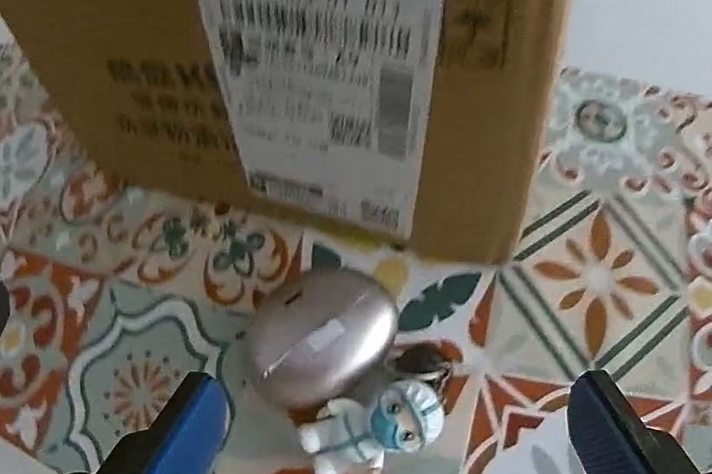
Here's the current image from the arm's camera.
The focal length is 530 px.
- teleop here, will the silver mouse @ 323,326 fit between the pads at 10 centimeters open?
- yes
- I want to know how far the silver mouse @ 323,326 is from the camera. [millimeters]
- 192 millimeters
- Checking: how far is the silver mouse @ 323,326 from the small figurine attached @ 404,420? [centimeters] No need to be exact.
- 5 centimeters
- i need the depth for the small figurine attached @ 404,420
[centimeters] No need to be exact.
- 18 centimeters
